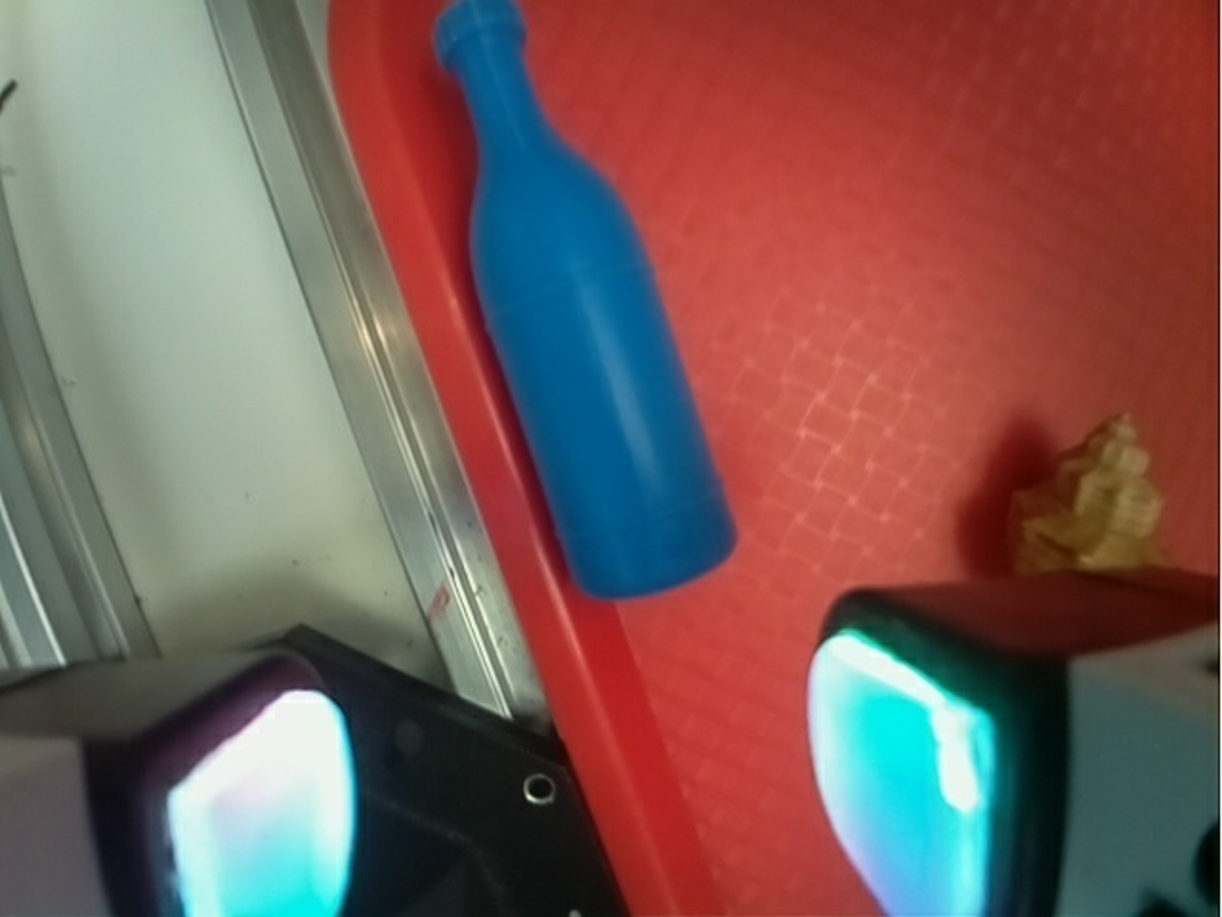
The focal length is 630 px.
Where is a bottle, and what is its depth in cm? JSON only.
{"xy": [575, 316], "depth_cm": 11.0}
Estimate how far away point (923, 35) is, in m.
0.128
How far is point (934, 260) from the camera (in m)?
0.131
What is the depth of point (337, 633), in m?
0.152
